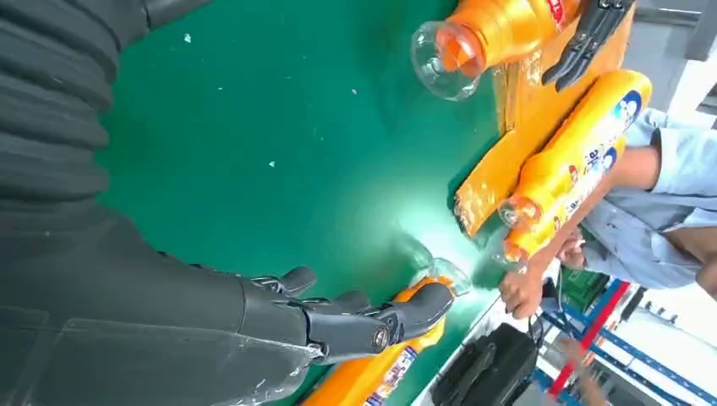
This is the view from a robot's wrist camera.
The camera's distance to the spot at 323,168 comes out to 29.8cm.
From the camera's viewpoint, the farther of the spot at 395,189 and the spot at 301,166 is the spot at 395,189.
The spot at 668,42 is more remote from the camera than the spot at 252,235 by 71.6cm.
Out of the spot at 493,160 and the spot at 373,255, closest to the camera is the spot at 373,255.
